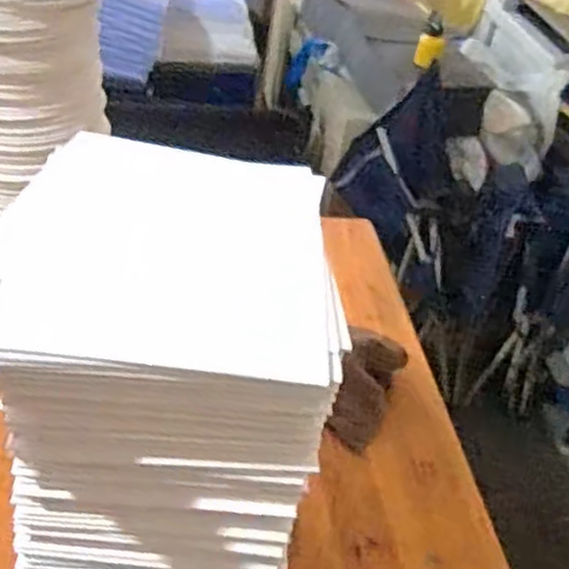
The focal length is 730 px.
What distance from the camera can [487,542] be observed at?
1.009 metres

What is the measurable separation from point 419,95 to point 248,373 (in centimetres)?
131.6

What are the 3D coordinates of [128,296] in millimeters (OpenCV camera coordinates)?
(-129, 9, 596)

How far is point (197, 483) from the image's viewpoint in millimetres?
668

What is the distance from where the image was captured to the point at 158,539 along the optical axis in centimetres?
70.9

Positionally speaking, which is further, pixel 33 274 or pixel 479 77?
pixel 479 77

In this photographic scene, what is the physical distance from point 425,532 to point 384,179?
96.2 centimetres

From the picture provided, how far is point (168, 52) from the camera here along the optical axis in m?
1.926

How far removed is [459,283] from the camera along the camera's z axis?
192.9 centimetres

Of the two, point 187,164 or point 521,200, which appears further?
point 521,200

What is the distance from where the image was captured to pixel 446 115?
1793 mm

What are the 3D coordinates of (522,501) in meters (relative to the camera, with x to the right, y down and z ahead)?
(0.647, 0.592, 2.099)

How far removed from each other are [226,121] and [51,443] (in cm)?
158.4

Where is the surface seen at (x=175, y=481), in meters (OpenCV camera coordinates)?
(-0.100, 0.177, 0.664)

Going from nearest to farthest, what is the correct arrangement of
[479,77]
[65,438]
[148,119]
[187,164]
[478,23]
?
[65,438] < [187,164] < [479,77] < [148,119] < [478,23]

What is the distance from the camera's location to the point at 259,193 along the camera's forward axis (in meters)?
0.706

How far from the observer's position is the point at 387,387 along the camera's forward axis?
1.159 meters

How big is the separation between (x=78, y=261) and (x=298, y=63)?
5.689ft

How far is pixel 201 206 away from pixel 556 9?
6.190ft

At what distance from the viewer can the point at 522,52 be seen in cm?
228.5

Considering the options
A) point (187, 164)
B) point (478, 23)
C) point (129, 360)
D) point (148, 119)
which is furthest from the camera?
point (478, 23)

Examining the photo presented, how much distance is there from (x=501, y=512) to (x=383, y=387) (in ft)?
3.814
